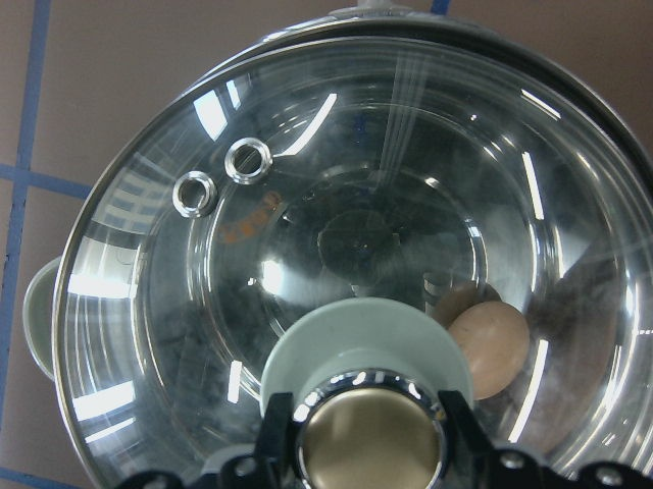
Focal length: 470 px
> Give the depth of the spot at pixel (300, 271) relative to the camera. Give it in metres.
0.288 m
> What is the Euclidean distance between the spot at pixel (455, 342) and the spot at pixel (360, 72)? Give it in metres.
0.109 m
> In terms of distance from the camera, does the spot at pixel (455, 342) exceed the spot at pixel (20, 185)? Write 1 for yes and 0 for no.
0
> At what distance from the camera does the spot at pixel (317, 265) appear? Give it in metres.
0.288 m
> distance from camera to the spot at pixel (112, 76)? Give it in metres.
0.301 m
> Depth estimate for the spot at pixel (287, 418), please. Give it in metres.
0.137 m
> Looking at this photo, what's the depth of the spot at pixel (360, 72)? Give it in metres.
0.186 m
> What is the distance between the spot at pixel (317, 265) and the spot at pixel (20, 185), measured point to point? Give it in metres.
0.211 m
